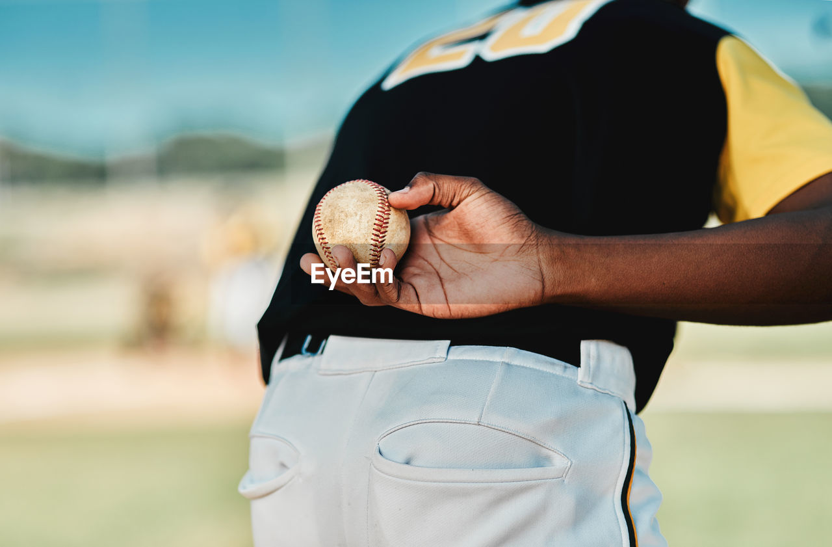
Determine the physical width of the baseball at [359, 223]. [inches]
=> About 2.9 in.
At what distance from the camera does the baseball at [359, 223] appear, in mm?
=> About 830 mm.
